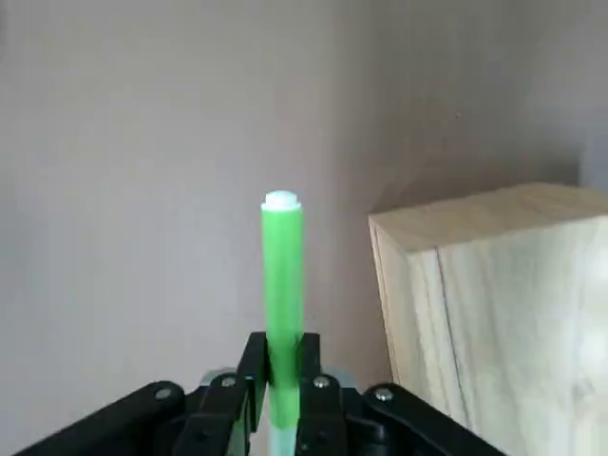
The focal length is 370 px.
Distance from camera: which is greater, the point at [494, 286] or pixel [107, 19]?

pixel [107, 19]

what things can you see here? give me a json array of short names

["green stick with a white end", "black gripper", "light wooden box-like object", "plain greyish surface"]

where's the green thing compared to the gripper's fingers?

held between them

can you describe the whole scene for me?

a black gripper is holding an upright green stick with a white end. to the right there's a pale wooden box-like object with visible grain. behind them is a plain greyish surface with a soft shadow near the wood.

